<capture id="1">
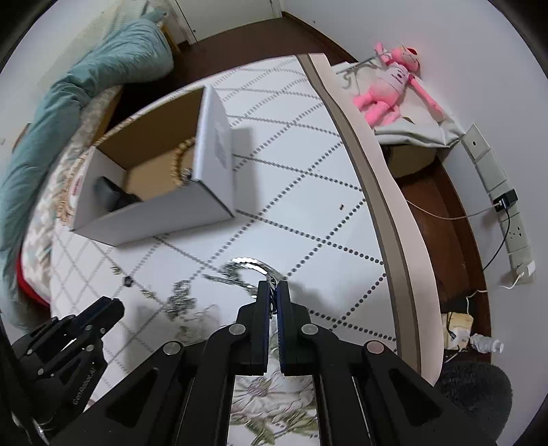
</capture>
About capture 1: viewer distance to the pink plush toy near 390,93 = 460 mm
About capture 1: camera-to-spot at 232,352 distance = 64 mm
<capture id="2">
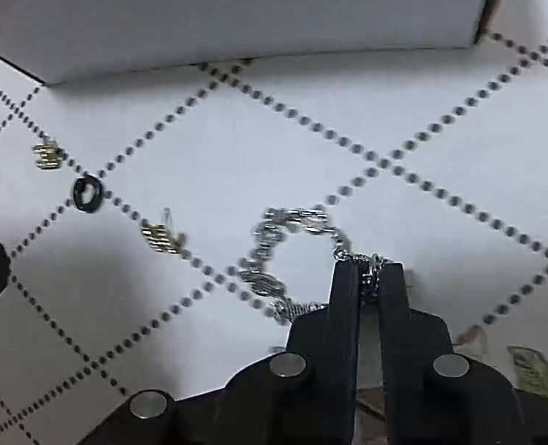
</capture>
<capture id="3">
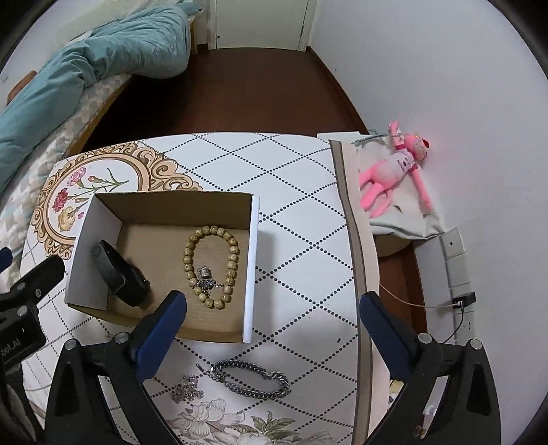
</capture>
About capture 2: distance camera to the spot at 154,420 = 72 mm
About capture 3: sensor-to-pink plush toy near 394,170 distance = 571 mm
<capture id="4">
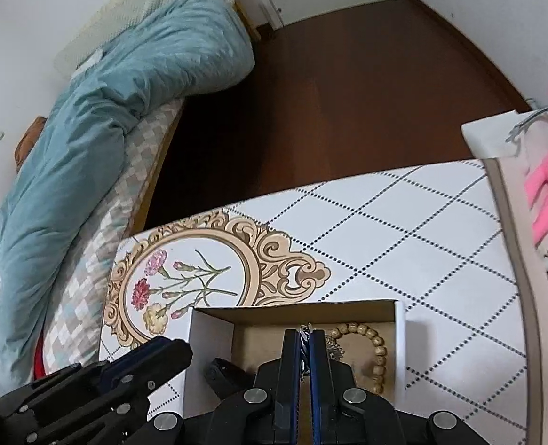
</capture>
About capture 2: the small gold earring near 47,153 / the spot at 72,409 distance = 101 mm
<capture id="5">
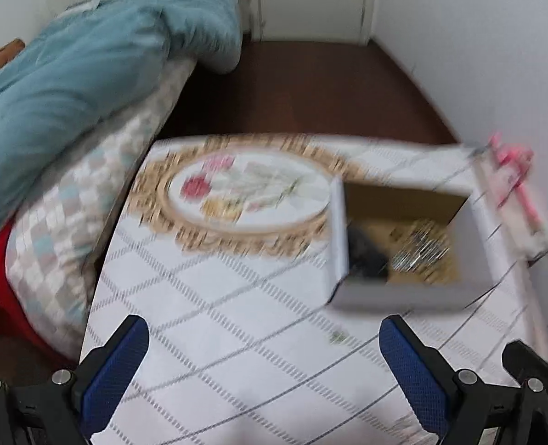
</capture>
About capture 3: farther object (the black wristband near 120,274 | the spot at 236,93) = the spot at 236,93
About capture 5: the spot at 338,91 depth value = 1365 mm
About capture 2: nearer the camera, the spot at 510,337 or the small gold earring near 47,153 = the spot at 510,337
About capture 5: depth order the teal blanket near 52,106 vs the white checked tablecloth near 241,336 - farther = the teal blanket
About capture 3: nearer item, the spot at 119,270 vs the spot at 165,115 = the spot at 119,270
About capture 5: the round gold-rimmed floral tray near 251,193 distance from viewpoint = 370 mm
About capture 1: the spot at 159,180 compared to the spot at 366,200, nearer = the spot at 366,200
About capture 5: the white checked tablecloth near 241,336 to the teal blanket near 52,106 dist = 422 mm
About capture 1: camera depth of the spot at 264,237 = 185 mm
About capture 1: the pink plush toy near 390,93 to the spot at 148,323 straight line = 764 mm
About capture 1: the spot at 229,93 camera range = 254 mm
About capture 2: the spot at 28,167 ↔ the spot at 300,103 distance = 120 mm
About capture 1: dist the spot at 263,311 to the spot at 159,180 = 217 mm
